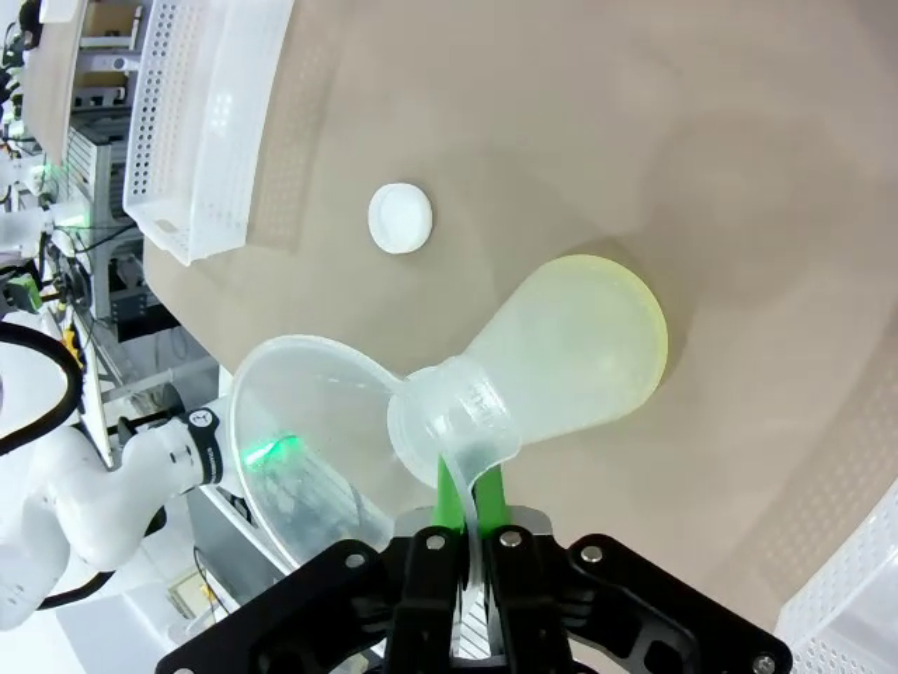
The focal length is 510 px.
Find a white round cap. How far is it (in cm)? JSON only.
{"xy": [400, 216], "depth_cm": 37.3}
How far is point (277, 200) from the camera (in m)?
0.465
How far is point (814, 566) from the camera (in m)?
0.253
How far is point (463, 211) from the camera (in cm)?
34.9
